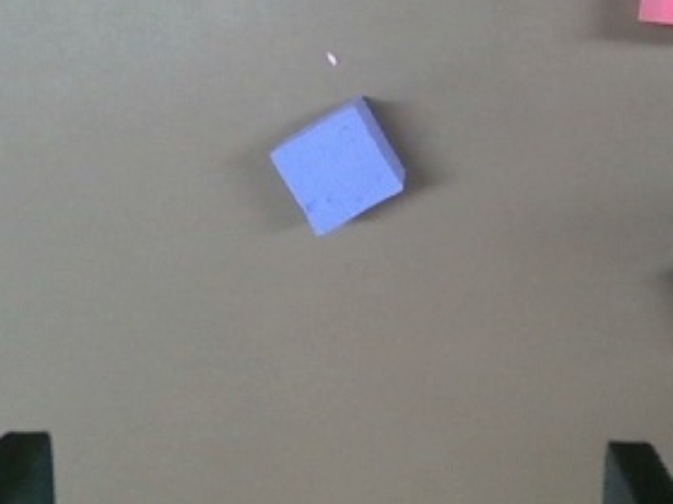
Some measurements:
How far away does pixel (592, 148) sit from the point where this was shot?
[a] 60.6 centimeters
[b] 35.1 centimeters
a

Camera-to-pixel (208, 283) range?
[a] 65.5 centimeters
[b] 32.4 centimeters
a

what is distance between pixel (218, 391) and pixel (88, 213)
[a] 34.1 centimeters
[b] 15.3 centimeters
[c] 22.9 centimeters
b

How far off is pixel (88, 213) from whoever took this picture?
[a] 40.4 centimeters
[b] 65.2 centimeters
b

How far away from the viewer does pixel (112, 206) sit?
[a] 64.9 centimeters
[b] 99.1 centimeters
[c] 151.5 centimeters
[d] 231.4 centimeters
a

